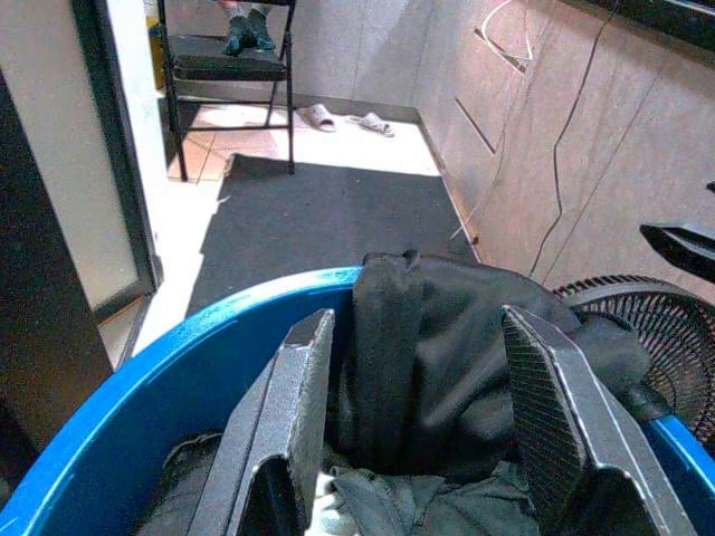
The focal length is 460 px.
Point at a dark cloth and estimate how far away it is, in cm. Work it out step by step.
Position in the image: (420, 404)
Edges: (470, 481), (509, 271)
Apparent span = √((509 − 470)² + (481 − 271)²) = 214 px
Actual span ≈ 11.4 cm
Depth = focal length × actual span / apparent span = 460 × 11.4 / 214 = 24.5 cm
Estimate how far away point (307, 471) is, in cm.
7.8
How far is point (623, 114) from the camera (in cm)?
86.8
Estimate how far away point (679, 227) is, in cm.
29.9
